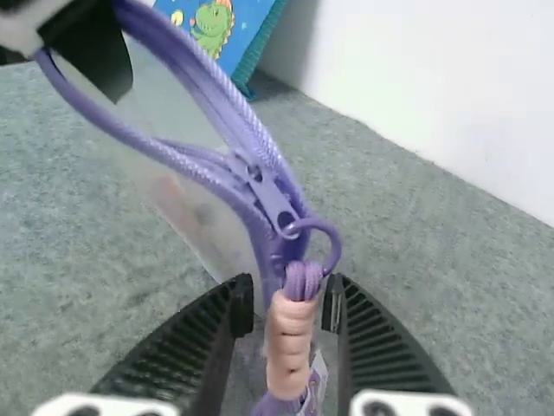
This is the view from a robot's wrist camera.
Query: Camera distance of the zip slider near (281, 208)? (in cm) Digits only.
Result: 12.6
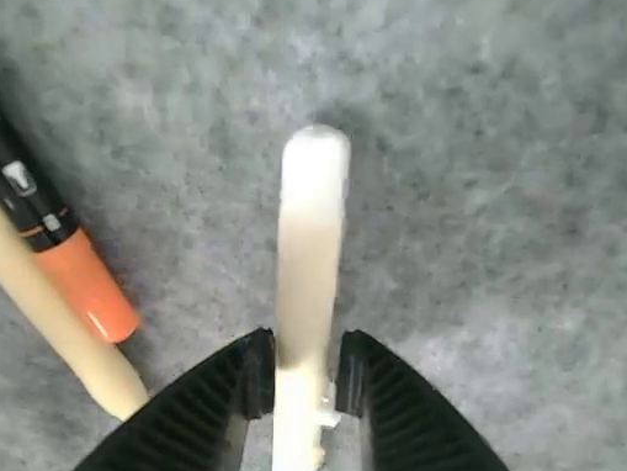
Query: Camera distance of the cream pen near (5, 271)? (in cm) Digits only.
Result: 11.4
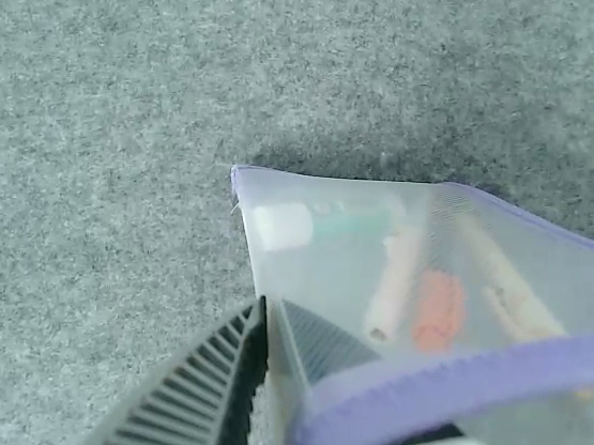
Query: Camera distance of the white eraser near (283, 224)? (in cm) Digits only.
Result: 25.4
